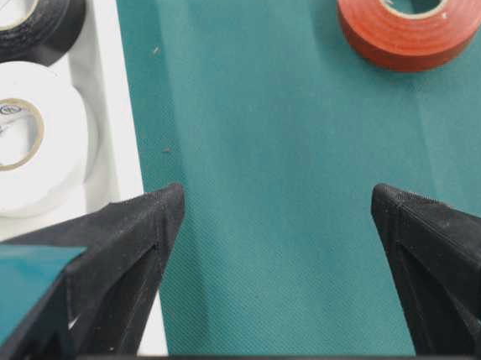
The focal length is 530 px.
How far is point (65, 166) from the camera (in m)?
0.252
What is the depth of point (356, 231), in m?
0.250
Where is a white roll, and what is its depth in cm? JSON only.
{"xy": [44, 117], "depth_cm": 25.7}
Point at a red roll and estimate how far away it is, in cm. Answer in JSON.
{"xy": [398, 40], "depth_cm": 24.8}
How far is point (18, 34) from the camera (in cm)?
27.0
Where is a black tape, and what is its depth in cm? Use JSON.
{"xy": [45, 36], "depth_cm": 27.0}
